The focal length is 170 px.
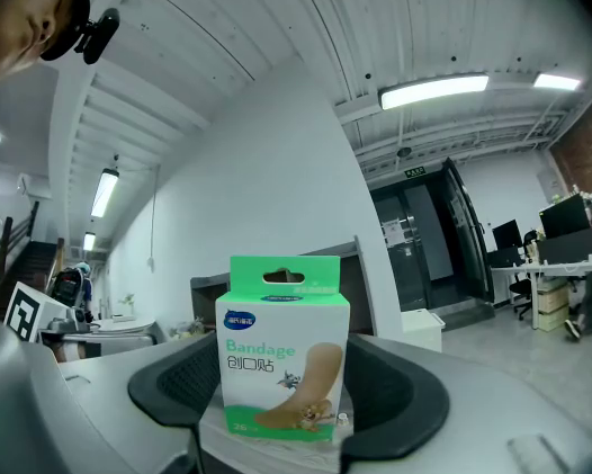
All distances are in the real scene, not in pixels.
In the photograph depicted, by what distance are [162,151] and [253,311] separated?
232.7cm

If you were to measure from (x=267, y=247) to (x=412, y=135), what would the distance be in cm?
232.0

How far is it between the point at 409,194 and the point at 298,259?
362.8cm

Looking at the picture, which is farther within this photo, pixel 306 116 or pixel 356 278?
pixel 306 116

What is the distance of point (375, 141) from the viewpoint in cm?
206.9

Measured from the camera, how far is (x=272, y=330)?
7.1 cm

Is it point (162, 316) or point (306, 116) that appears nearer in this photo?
point (306, 116)

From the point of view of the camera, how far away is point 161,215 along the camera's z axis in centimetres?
135.5

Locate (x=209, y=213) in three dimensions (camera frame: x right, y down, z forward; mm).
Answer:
(-548, -160, 1003)

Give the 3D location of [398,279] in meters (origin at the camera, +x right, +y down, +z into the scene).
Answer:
(1.815, 0.714, 2.694)

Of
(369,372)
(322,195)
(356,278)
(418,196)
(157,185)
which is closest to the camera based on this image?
(369,372)

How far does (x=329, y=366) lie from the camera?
7.0cm

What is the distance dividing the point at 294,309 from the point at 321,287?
0.072 feet

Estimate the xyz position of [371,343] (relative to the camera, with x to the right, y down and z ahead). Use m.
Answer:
(0.036, 0.048, 0.066)

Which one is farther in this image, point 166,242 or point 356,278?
point 166,242

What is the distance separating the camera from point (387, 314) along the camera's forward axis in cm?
51.8

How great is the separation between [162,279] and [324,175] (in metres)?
1.486

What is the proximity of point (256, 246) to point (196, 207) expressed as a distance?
0.647 metres

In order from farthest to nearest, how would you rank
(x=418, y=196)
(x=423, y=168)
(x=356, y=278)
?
(x=418, y=196), (x=423, y=168), (x=356, y=278)

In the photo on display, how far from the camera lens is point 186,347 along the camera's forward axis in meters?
0.057

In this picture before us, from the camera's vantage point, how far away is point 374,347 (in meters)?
0.063

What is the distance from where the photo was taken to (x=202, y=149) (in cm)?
121.9

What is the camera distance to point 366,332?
0.499m
